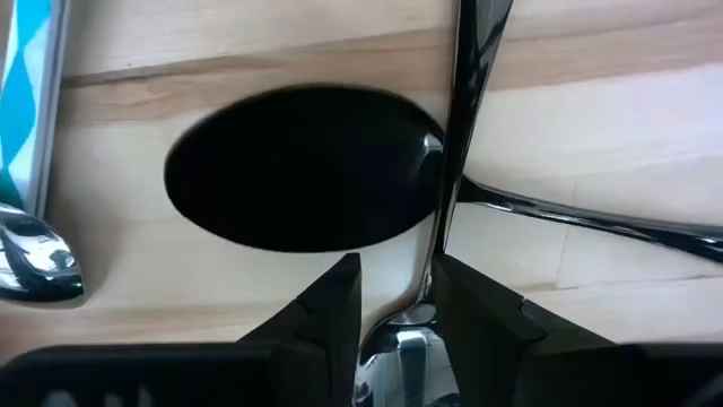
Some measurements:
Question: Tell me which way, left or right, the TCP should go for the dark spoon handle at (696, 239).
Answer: Right

